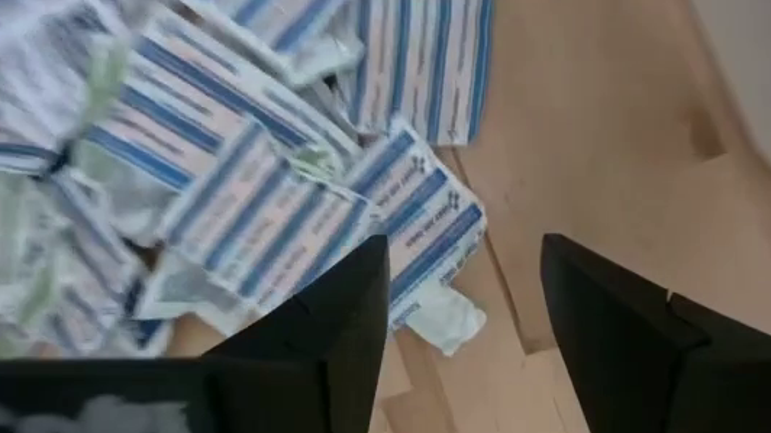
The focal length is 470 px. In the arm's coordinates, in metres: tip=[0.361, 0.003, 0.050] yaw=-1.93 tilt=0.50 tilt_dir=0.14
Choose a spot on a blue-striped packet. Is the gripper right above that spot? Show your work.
Blue-striped packet: at (421, 217)
Going straight down, the gripper lands at: (501, 246)
Offset right in the image ≈ -0.028 m
Offset up in the image ≈ 0.010 m
Image right, in the arm's axes = (cos(yaw), sin(yaw)) = (cos(-1.93), sin(-1.93)) = (-0.352, -0.936)
Image up, in the arm's axes = (-sin(yaw), cos(yaw)) = (0.936, -0.352)
Move = offset right * image right + offset up * image up = -0.028 * (-0.352, -0.936) + 0.010 * (0.936, -0.352) = (0.019, 0.023) m
New position = tip + move = (0.361, 0.003) + (0.019, 0.023) = (0.380, 0.026) m
Distance to move = sqrt(0.019^2 + 0.023^2) = 0.030 m
Lined up (within 0.02 m)? 0.030 >= 0.02, so no
